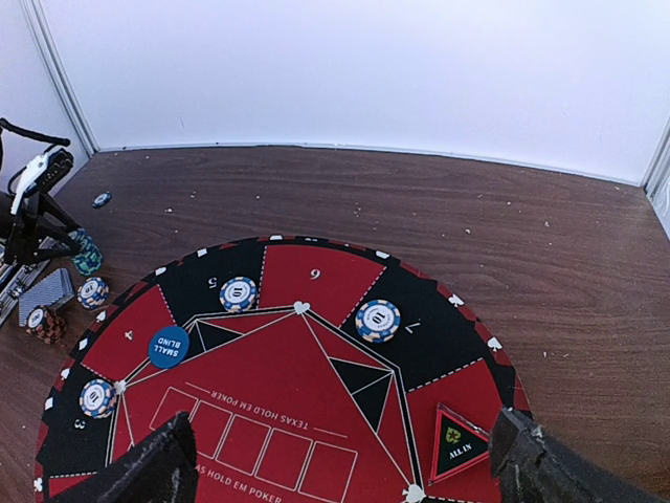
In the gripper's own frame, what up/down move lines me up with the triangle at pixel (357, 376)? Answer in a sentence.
The up/down offset of the triangle at pixel (357, 376) from the tool axis, in the gripper's frame, is 13.2 centimeters down.

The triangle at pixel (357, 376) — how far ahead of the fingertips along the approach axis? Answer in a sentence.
Along where the gripper points, the separation between its tips and the triangle at pixel (357, 376) is 16.2 centimeters.

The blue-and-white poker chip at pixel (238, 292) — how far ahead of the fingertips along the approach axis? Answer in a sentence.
Along where the gripper points, the separation between its tips and the blue-and-white poker chip at pixel (238, 292) is 24.4 centimeters.

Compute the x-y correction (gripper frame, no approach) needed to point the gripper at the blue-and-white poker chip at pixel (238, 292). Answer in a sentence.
To line the gripper up with the blue-and-white poker chip at pixel (238, 292) in its own frame, it should move 10.7 centimeters to the left and 9.6 centimeters down.

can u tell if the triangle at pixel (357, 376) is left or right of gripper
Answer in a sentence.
To reach the triangle at pixel (357, 376), the hand has to go right.

